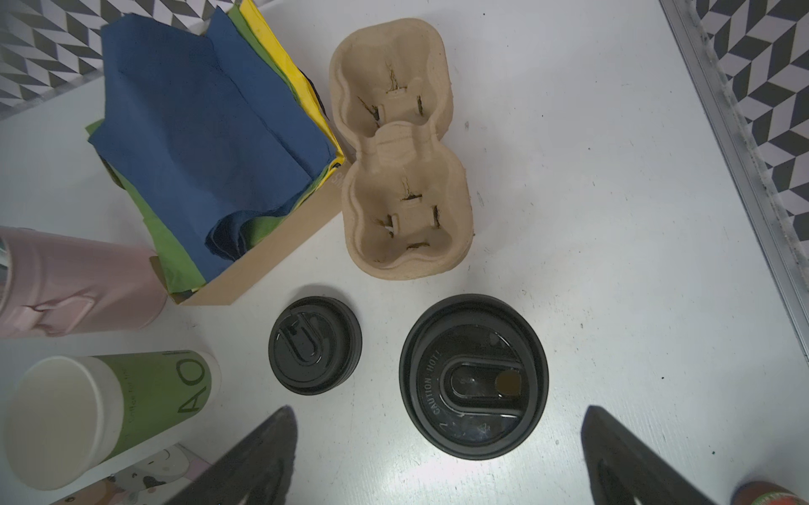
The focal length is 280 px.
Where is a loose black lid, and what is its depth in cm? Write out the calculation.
Pixel: (316, 345)
Edge pixels: (268, 345), (360, 345)
Apparent span = 360 − 268 = 92 px
Physical span ≈ 8.7 cm
Distance = focal length × physical span ÷ apparent span = 280 × 8.7 ÷ 92 = 26.5 cm
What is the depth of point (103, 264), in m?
0.275
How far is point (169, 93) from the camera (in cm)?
24.5
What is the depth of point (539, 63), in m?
0.303
